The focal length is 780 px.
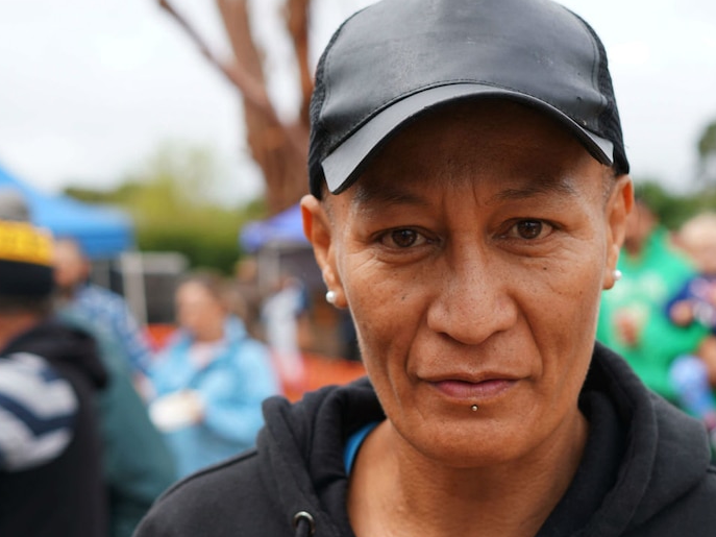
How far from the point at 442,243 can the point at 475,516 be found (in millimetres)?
498

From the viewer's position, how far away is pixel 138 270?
1662cm

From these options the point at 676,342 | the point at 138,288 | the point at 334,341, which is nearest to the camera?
the point at 676,342

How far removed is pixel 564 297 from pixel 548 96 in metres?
0.29

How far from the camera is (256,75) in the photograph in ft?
26.7

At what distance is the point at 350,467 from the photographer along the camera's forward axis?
4.95ft

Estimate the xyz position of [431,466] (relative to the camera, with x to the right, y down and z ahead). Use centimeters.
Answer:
(13, 34, 135)

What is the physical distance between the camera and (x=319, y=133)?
48.1 inches

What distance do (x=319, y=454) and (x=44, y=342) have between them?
1660mm

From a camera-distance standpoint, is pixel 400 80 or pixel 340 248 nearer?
pixel 400 80

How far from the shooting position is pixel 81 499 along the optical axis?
276 centimetres

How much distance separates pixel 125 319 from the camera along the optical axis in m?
6.25

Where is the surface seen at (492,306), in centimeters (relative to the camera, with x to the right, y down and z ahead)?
(19, 5, 109)

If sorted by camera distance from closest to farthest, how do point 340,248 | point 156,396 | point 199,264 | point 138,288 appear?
point 340,248, point 156,396, point 138,288, point 199,264

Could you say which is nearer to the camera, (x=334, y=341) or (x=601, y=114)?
(x=601, y=114)

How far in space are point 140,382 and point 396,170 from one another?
17.8 ft

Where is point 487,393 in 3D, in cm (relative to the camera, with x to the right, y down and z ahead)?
(19, 18, 111)

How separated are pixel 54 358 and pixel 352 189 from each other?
6.30 feet

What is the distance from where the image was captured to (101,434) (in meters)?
3.25

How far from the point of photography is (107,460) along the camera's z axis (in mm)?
3260

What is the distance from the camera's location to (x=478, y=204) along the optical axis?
110 cm

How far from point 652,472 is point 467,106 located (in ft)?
2.09
